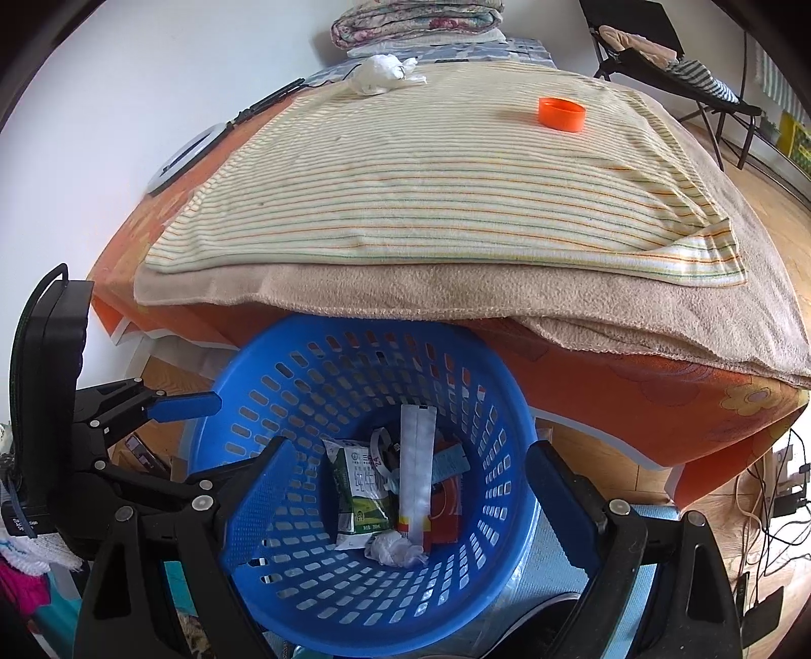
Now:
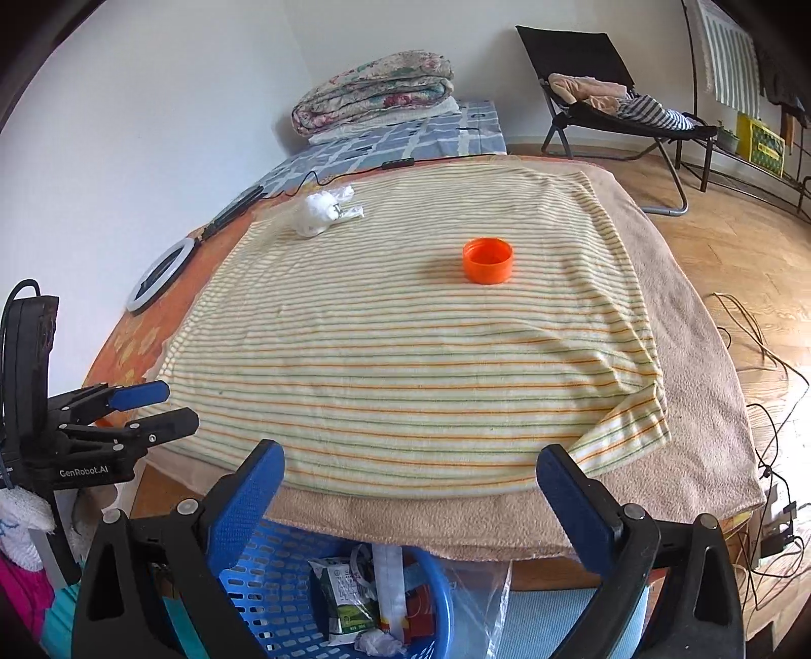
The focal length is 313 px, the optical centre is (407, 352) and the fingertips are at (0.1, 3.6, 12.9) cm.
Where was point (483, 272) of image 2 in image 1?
[560, 116]
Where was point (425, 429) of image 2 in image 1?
[520, 209]
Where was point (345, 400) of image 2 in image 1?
[423, 186]
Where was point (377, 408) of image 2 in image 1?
[463, 191]
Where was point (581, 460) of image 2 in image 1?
[681, 259]
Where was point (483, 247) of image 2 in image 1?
[556, 105]
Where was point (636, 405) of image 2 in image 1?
[715, 234]
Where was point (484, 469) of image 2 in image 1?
[592, 248]
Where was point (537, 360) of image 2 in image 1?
[621, 182]
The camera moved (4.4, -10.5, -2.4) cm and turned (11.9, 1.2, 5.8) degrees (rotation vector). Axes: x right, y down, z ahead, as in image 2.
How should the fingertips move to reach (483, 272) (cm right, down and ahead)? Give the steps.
Same point in image 1: (560, 116)
Lens distortion: too large to triangulate
Estimated depth ≈ 25.8 cm
Right of the camera ≈ 6.5 cm
Down from the camera ≈ -6.9 cm
Offset = (right, down, depth) − fingertips = (6.5, -6.9, 25.8) − (0.1, 3.6, 12.9) = (6.4, -10.5, 12.9) cm
Between the fingers? no
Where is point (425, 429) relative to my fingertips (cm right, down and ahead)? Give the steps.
Same point in image 1: (520, 209)
Lens distortion: too large to triangulate
Estimated depth ≈ 20.1 cm
Right of the camera = (x − centre x) × depth ÷ focal length = (425 − 407) × 20.1 ÷ 313 = 1.2 cm
Down from the camera = (y − centre y) × depth ÷ focal length = (429 − 352) × 20.1 ÷ 313 = 4.9 cm
Offset = (right, down, depth) − fingertips = (1.2, 4.9, 20.1) − (0.1, 3.6, 12.9) = (1.1, 1.3, 7.2) cm
Between the fingers? no
